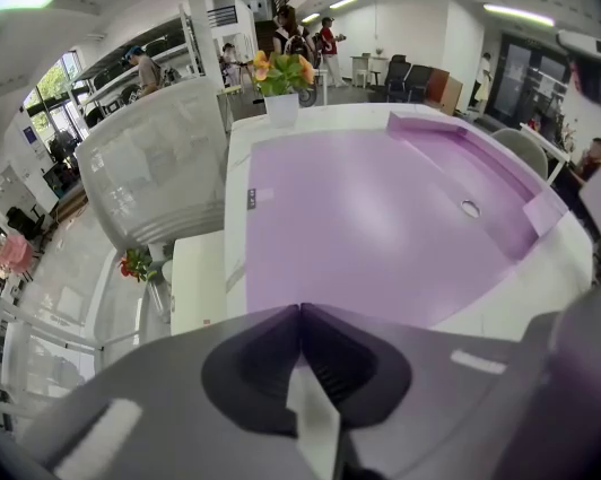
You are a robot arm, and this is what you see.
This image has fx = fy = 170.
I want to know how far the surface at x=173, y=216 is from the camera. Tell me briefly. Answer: Roughly 40.5 cm.
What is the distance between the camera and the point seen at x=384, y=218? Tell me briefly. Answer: It's 15.9 cm away.
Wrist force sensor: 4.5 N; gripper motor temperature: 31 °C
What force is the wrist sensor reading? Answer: The wrist force sensor reads 4.5 N.
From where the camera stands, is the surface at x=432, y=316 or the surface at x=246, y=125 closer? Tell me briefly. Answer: That's the surface at x=432, y=316.
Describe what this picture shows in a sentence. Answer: A wide-angle view over a gripper shows a white table with a light purple surface on it and a potted flower at its far edge, in a bright room with several people, chairs and shelves in the background.
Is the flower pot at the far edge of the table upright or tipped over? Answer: Upright
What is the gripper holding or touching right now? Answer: The gripper doesn't appear to be holding any object.
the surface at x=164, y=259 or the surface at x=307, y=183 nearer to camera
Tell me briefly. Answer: The surface at x=307, y=183 sits closer.
